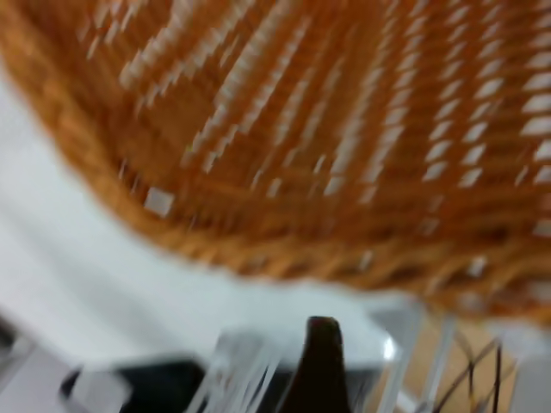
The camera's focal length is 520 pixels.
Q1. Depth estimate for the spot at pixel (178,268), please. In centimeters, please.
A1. 41.8 centimeters

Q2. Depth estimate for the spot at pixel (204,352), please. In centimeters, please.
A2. 54.1 centimeters

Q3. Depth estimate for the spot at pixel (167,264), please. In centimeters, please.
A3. 42.3 centimeters

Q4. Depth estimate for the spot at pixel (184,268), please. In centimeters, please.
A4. 41.4 centimeters

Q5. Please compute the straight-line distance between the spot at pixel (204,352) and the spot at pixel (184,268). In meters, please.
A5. 0.161 meters

